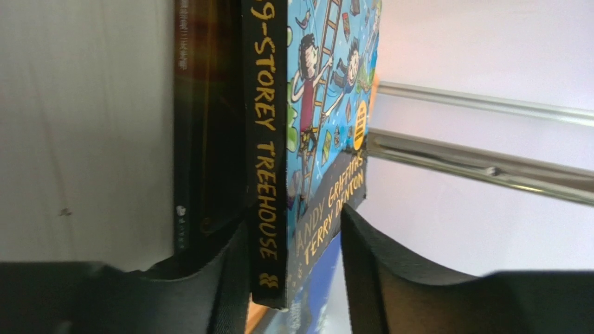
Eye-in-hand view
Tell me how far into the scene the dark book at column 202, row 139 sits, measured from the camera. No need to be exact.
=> 13 centimeters
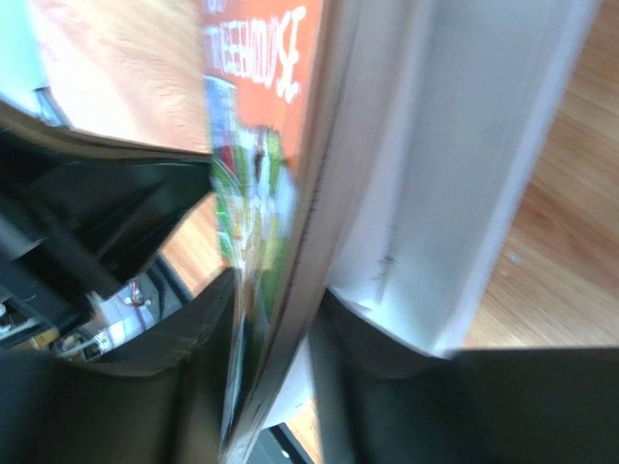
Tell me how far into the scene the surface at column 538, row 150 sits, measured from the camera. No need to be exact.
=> 11 centimeters
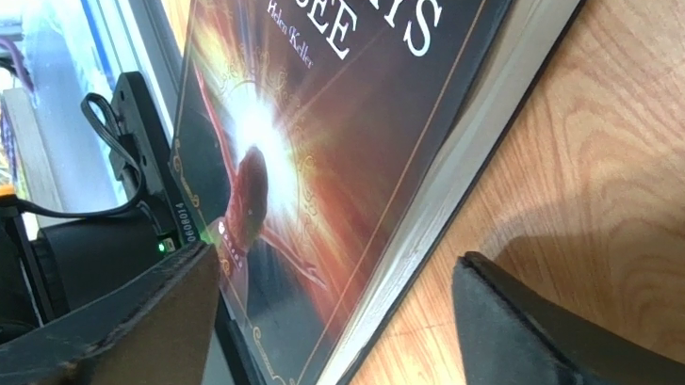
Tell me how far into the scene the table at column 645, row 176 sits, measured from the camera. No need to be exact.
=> 11 centimeters
